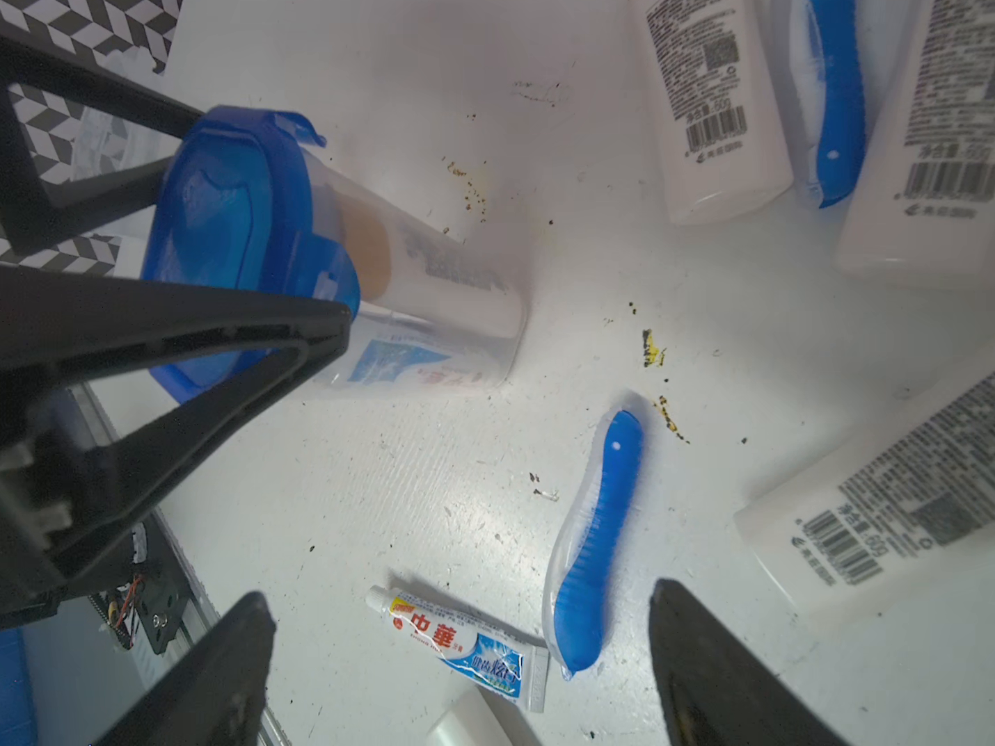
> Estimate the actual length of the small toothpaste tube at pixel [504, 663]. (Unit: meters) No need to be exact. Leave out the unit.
0.10
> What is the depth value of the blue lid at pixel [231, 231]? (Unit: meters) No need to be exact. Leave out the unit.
0.13
